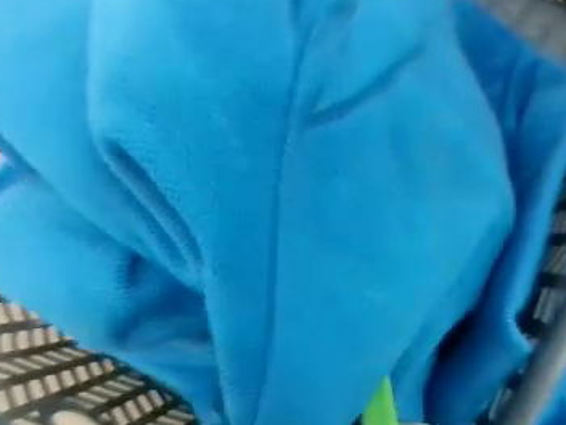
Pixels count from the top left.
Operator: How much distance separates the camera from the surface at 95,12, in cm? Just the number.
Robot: 9.9
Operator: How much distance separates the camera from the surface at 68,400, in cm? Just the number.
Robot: 24.6
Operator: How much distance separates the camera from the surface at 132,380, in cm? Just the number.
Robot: 29.2
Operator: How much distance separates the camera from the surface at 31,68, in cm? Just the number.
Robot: 10.1
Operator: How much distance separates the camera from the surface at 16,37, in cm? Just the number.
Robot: 10.2
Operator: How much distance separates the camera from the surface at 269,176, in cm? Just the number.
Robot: 10.2
